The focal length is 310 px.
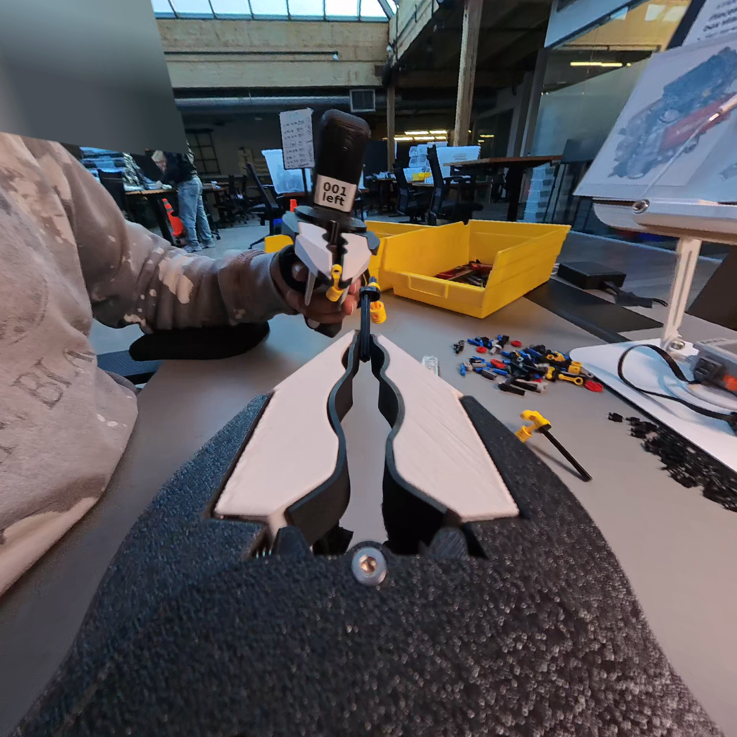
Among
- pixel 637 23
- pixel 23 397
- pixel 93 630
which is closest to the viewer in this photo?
pixel 93 630

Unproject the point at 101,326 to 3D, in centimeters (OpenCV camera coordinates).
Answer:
(-50.1, -7.9, 58.0)

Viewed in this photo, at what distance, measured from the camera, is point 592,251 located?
3612 mm

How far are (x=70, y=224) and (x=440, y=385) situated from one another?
1.405ft

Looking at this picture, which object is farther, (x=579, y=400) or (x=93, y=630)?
(x=579, y=400)

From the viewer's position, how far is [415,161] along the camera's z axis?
4.998 meters

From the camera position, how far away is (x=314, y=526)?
71mm

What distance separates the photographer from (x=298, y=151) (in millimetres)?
2100

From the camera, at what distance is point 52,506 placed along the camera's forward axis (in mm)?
202

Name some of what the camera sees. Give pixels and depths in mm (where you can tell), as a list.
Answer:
- grey table (279,375)
- yellow connector (377,311): 164 mm

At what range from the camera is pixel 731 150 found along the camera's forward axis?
0.236 meters

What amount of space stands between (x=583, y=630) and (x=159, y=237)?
56.4 cm

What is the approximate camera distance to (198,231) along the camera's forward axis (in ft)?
14.740

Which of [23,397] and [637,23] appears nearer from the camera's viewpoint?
[23,397]

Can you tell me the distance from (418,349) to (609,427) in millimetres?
215

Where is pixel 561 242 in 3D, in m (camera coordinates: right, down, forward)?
(0.361, -0.235, 0.577)

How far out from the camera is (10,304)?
0.220 metres
